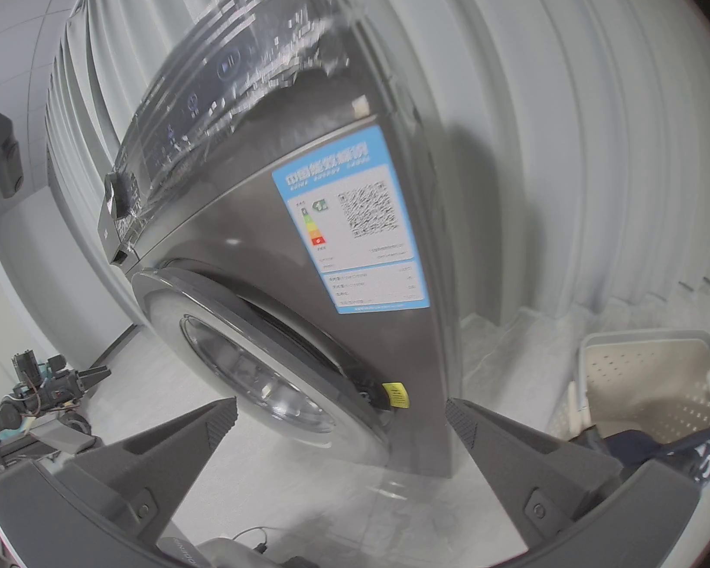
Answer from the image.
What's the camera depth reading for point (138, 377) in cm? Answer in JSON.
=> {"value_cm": 129.1}
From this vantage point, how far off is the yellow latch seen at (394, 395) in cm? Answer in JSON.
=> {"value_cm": 22.2}
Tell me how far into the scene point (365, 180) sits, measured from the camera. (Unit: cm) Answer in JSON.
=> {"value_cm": 10.5}
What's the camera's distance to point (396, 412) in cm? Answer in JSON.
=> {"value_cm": 24.5}
